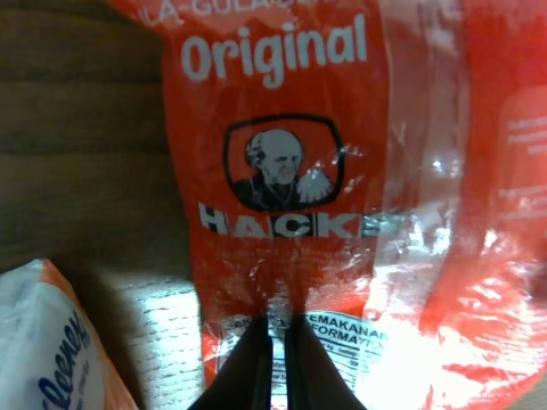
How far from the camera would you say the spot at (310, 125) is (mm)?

66 millimeters

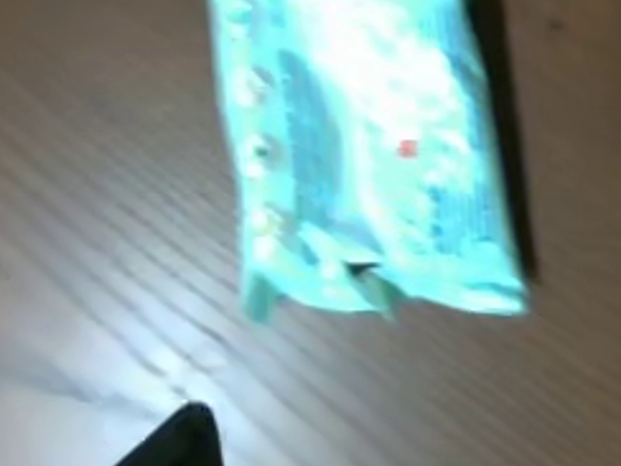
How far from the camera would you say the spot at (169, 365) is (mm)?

275 millimeters

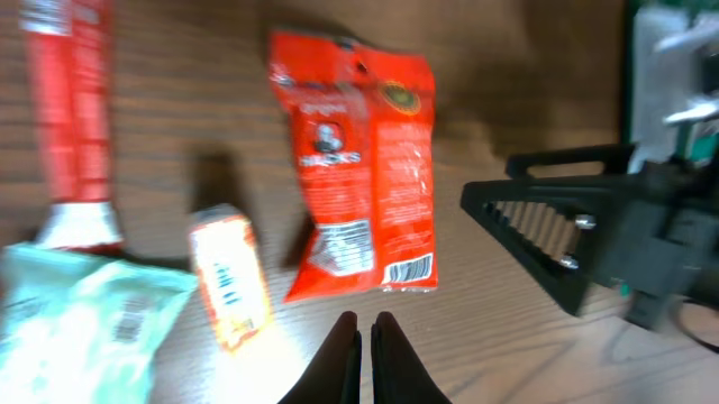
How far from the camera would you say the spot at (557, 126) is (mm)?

308 millimeters

